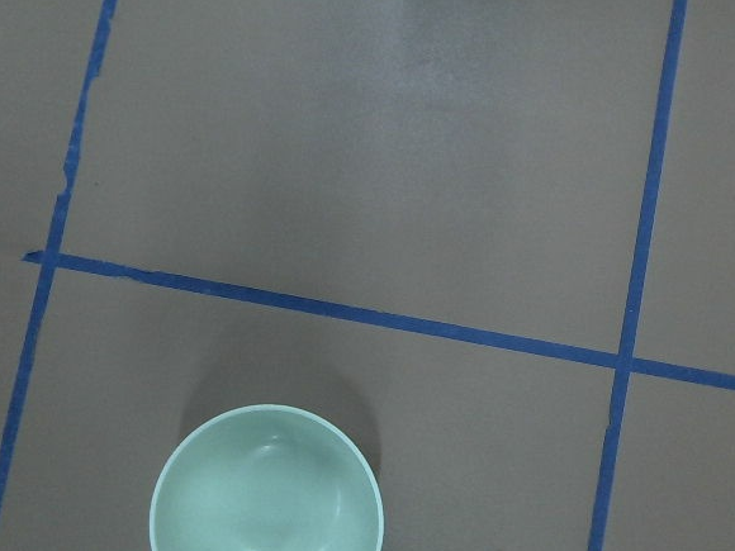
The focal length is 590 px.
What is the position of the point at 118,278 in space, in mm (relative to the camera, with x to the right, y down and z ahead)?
(-171, 2, 401)

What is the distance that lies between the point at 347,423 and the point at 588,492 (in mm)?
168

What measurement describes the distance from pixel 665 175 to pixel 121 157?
0.379 m

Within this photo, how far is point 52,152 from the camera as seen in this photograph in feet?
1.337

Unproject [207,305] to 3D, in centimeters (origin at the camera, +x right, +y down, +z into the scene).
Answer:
(-11.0, 2.1, 40.0)

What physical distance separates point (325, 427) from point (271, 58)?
0.839 ft

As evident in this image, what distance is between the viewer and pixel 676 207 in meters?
0.407

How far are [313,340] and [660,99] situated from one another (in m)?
0.295

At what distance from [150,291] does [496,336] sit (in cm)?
23.8

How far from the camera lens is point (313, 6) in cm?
41.7

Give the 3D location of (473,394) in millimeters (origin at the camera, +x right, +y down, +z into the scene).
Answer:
(72, 81, 397)

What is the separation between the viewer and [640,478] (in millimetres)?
393

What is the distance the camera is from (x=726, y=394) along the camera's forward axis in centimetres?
39.7

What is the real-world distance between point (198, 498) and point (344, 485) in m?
0.092

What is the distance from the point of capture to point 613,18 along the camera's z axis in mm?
418

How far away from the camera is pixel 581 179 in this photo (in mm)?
408

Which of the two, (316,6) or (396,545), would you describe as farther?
(316,6)

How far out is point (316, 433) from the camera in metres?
0.359

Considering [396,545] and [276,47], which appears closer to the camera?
[396,545]

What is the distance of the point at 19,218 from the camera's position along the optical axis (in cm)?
40.4
